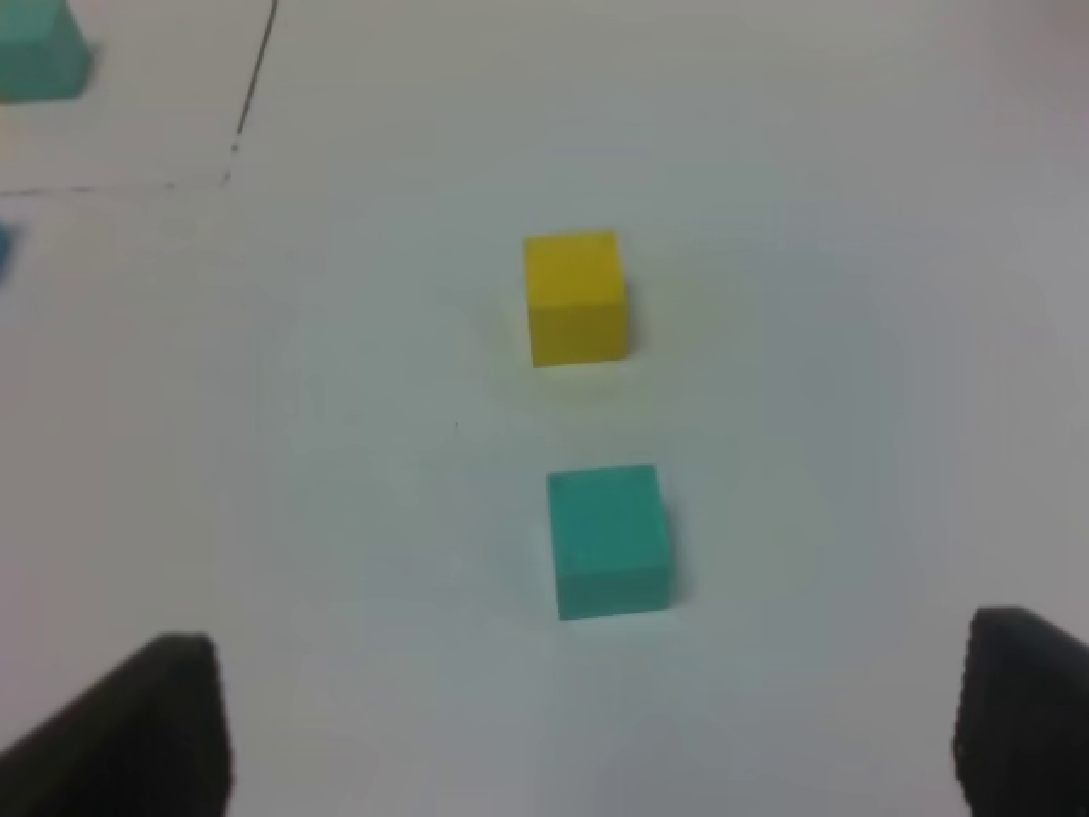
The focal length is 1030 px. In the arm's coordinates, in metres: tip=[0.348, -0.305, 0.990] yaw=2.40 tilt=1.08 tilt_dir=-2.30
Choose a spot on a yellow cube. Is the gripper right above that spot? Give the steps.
Yellow cube: at (575, 298)
Where the gripper would land: below the picture
Gap right in the picture: about 0.015 m
Gap up in the picture: about 0.239 m
Picture right, in the arm's axes = (cos(yaw), sin(yaw)) = (cos(2.40), sin(2.40)) = (-0.737, 0.675)
Picture up, in the arm's axes = (-sin(yaw), cos(yaw)) = (-0.675, -0.737)
Move = gap right * picture right + gap up * picture up = 0.015 * (-0.737, 0.675) + 0.239 * (-0.675, -0.737) = (-0.172, -0.166) m
Target = tip + move = (0.348, -0.305) + (-0.172, -0.166) = (0.176, -0.471) m
Length of the move = sqrt((-0.172)^2 + (-0.166)^2) = 0.239 m
Lined up (within 0.02 m)? 0.239 >= 0.02, so no
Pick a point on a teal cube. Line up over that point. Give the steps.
Teal cube: at (606, 540)
Where the gripper would land: below the picture
Gap right in the picture: about 0.022 m
Gap up in the picture: about 0.131 m
Picture right, in the arm's axes = (cos(yaw), sin(yaw)) = (cos(2.40), sin(2.40)) = (-0.737, 0.675)
Picture up, in the arm's axes = (-sin(yaw), cos(yaw)) = (-0.675, -0.737)
Move = gap right * picture right + gap up * picture up = 0.022 * (-0.737, 0.675) + 0.131 * (-0.675, -0.737) = (-0.105, -0.082) m
Target = tip + move = (0.348, -0.305) + (-0.105, -0.082) = (0.243, -0.387) m
Length of the move = sqrt((-0.105)^2 + (-0.082)^2) = 0.133 m
Lined up before moving (within 0.02 m)? 0.133 >= 0.02, so no
